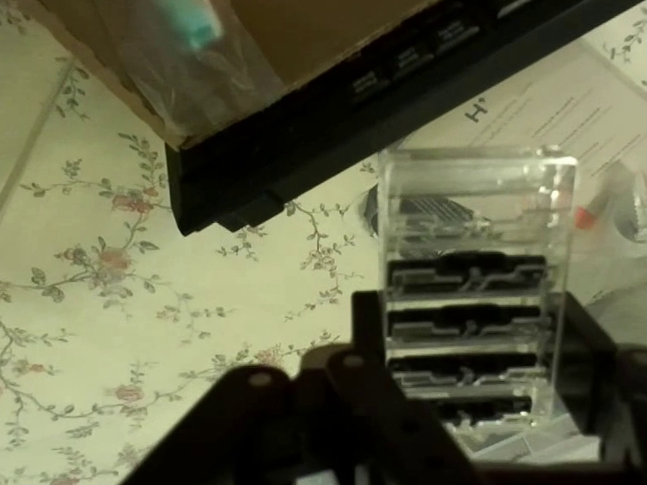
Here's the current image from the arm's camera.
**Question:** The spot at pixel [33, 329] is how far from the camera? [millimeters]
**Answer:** 452

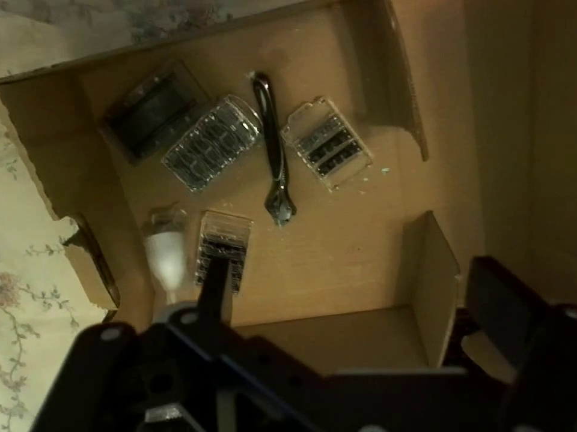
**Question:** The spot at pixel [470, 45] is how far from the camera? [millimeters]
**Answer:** 327

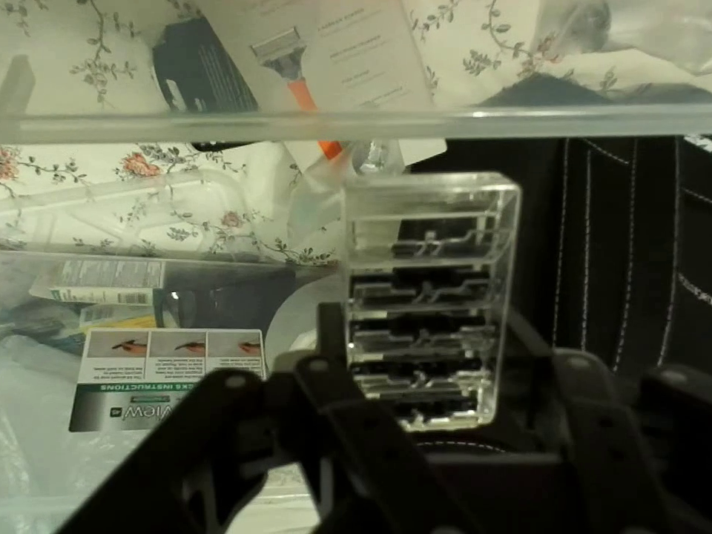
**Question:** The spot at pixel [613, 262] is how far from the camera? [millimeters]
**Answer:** 412

